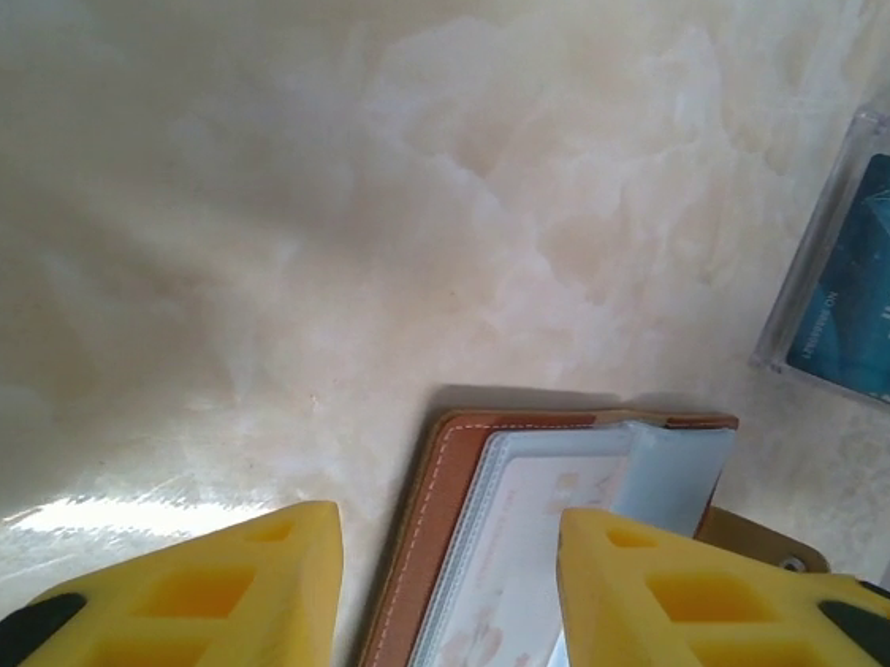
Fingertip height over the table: 3.9 cm.
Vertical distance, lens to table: 9.6 cm.
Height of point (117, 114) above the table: 0.0 cm.
